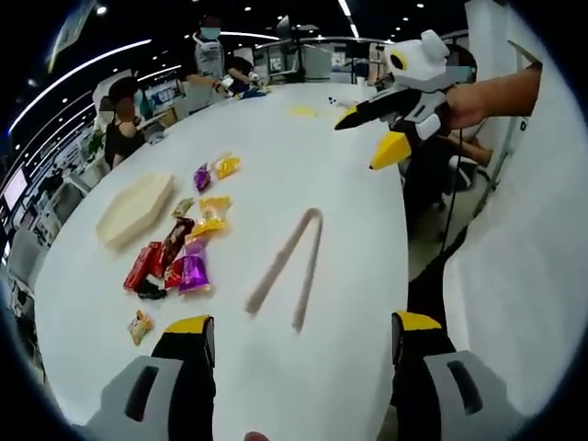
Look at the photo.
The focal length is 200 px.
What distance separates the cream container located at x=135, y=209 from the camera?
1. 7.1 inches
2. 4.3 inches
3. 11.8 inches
3
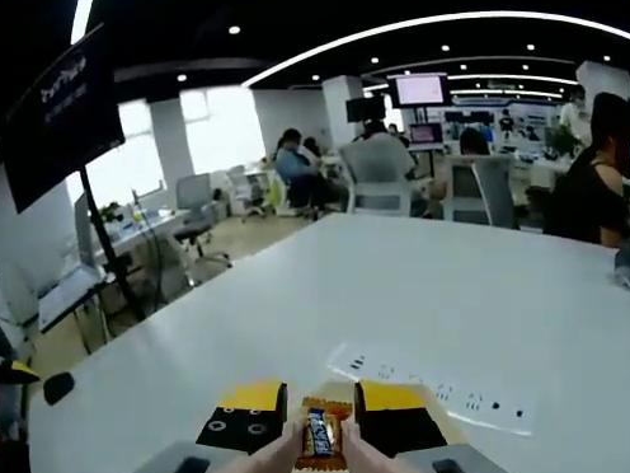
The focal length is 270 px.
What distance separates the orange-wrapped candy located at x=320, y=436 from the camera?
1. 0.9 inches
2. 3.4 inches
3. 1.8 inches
2
